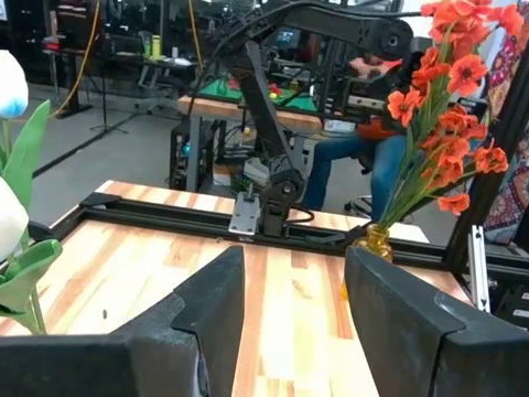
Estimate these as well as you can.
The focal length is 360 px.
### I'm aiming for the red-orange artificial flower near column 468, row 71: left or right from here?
Easy: right.

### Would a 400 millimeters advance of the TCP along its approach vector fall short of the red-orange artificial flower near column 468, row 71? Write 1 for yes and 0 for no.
0

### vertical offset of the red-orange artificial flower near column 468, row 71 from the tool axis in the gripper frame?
Move 58 millimeters up.

